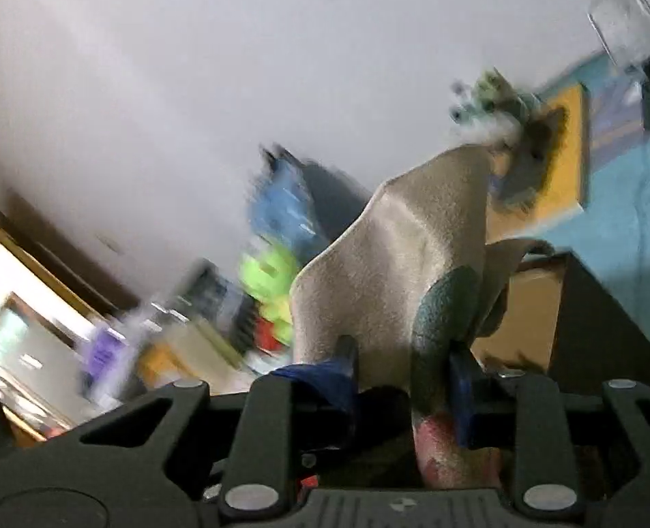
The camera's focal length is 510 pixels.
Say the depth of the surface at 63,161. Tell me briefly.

The range from the camera to the surface at 63,161 is 55.4 in.

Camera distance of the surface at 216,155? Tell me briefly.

The camera sees the surface at 216,155 at a depth of 40.5 in.

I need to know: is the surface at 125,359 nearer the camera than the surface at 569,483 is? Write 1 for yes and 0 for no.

0

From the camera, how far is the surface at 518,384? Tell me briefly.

From the viewpoint of this photo, the surface at 518,384 is 3.7 in away.

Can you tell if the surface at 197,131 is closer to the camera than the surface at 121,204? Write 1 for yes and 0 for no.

1

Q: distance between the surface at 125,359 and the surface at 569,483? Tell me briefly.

Straight-line distance, the surface at 125,359 to the surface at 569,483: 48.8 in.

